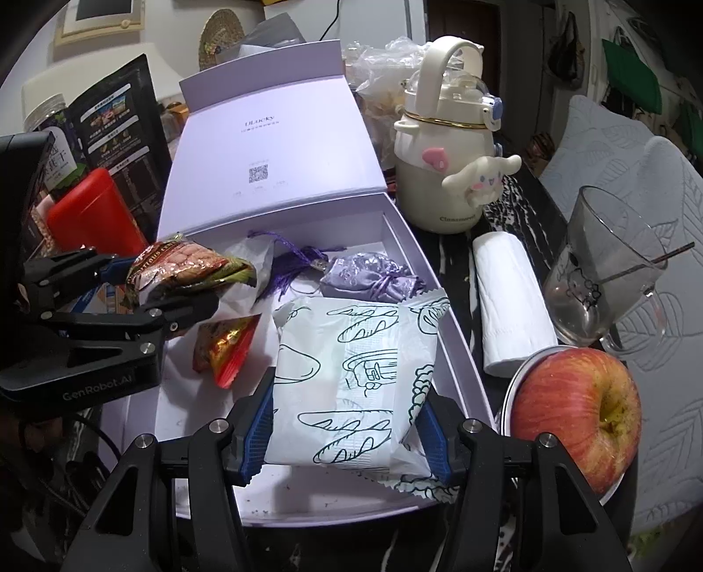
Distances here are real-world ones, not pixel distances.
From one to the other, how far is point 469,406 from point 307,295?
0.15 meters

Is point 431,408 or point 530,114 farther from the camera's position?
point 530,114

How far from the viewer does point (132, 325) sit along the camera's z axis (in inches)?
3.66

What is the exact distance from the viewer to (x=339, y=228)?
0.24m

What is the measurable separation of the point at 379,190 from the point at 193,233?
0.17 m

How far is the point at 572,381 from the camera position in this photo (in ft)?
0.26

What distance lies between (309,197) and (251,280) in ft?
0.33

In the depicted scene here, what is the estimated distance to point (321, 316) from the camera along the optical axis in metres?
0.11

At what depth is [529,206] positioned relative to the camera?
11.54 inches

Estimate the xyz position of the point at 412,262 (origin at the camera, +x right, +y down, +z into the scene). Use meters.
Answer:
(0.046, -0.026, 0.181)

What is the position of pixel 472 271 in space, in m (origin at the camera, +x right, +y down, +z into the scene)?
(0.114, -0.026, 0.225)

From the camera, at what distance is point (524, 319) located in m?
0.15

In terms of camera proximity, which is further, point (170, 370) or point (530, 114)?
point (530, 114)

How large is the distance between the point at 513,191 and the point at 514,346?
0.963 ft

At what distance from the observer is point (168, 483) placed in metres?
0.05

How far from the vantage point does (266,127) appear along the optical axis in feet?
0.79

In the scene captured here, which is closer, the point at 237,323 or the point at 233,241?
the point at 237,323
